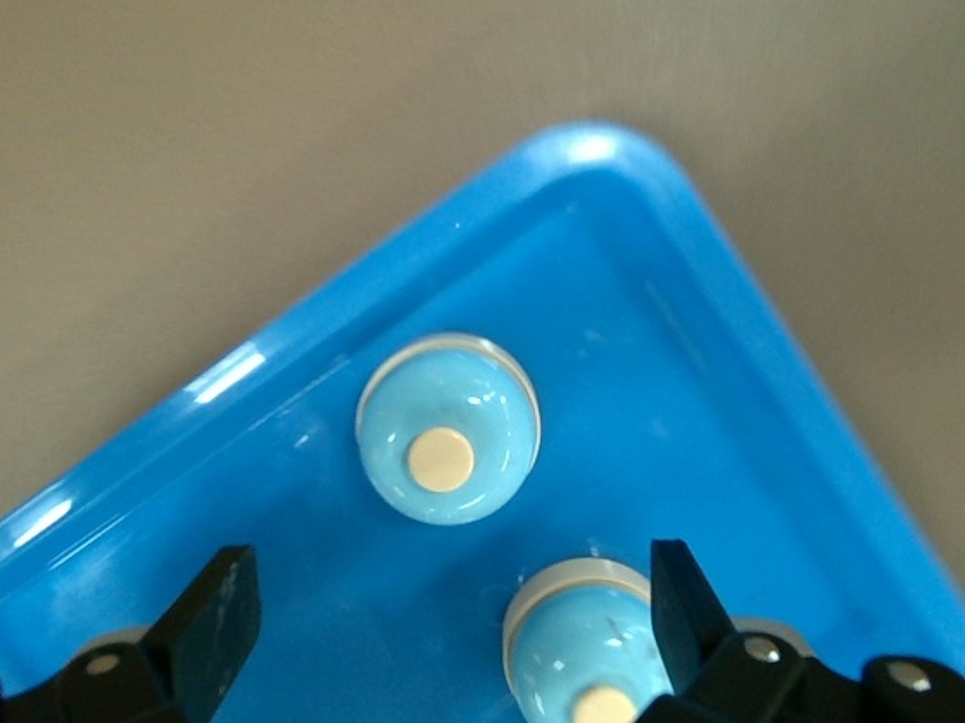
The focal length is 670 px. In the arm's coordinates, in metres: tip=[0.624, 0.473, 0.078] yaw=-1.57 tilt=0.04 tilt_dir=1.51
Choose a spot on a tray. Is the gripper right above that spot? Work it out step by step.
Tray: at (770, 361)
Going straight down, the gripper lands at: (466, 491)
Error right in the image ~ 0.097 m
Error up in the image ~ 0.037 m
Image right, in the arm's axes = (cos(yaw), sin(yaw)) = (cos(-1.57), sin(-1.57)) = (0.001, -1.000)
Image up, in the arm's axes = (-sin(yaw), cos(yaw)) = (1.000, 0.001)
Move = error right * image right + error up * image up = 0.097 * (0.001, -1.000) + 0.037 * (1.000, 0.001) = (0.037, -0.097) m
Goal = tip + move = (0.624, 0.473) + (0.037, -0.097) = (0.661, 0.376) m
Distance to move = sqrt(0.037**2 + (-0.097)**2) = 0.104 m
Lined up (within 0.02 m)? 0.104 >= 0.02, so no
